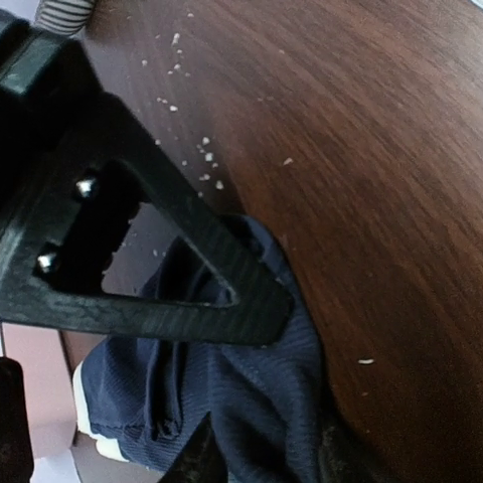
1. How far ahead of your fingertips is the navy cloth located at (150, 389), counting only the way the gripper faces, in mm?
45
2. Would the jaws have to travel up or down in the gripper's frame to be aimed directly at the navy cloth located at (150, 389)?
down
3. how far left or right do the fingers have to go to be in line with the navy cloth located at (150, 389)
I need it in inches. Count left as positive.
+2.2
